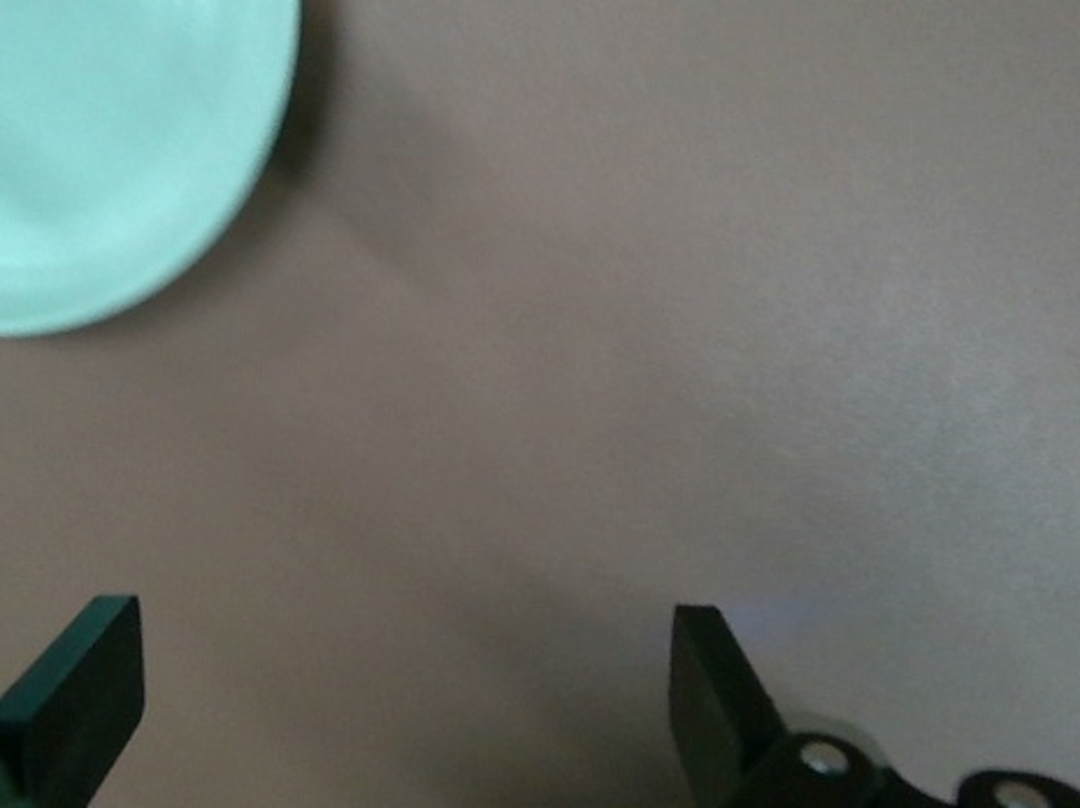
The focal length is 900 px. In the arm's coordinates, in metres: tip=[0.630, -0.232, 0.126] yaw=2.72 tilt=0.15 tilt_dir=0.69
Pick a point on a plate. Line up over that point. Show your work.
Plate: at (5, 54)
Where the gripper would land: (458, 419)
Offset right in the picture ≈ -0.134 m
Offset up in the picture ≈ 0.118 m
Picture right, in the arm's axes = (cos(yaw), sin(yaw)) = (cos(2.72), sin(2.72)) = (-0.912, 0.409)
Picture up, in the arm's axes = (-sin(yaw), cos(yaw)) = (-0.409, -0.912)
Move = offset right × picture right + offset up × picture up = -0.134 × (-0.912, 0.409) + 0.118 × (-0.409, -0.912) = (0.074, -0.162) m
Goal = tip + move = (0.630, -0.232) + (0.074, -0.162) = (0.704, -0.394) m
Length of the move = √(0.074² + (-0.162)²) = 0.178 m
Lined up before moving (within 0.02 m)? 0.178 ≥ 0.02, so no
